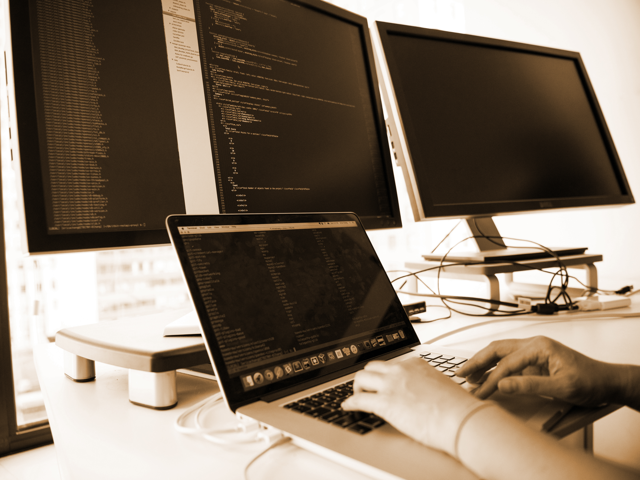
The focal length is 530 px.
Q1. What depth would a depth sensor at the camera report for the surface at (344, 55)?
[A] 1.626 m [B] 4.263 m [C] 1.004 m [D] 2.632 m
A1. C

Q2. What depth would a depth sensor at the camera report for the monitor stand located at (498, 246)?
[A] 4.593 m [B] 2.392 m [C] 1.245 m
A2. C

Q3. What depth would a depth sensor at the camera report for the laptop lid?
[A] 1.069 m [B] 0.423 m [C] 0.672 m [D] 1.700 m
A3. C

Q4. What depth would a depth sensor at the camera report for the computer monitor located at (495, 129)?
[A] 1.167 m [B] 0.545 m [C] 0.798 m
A4. A

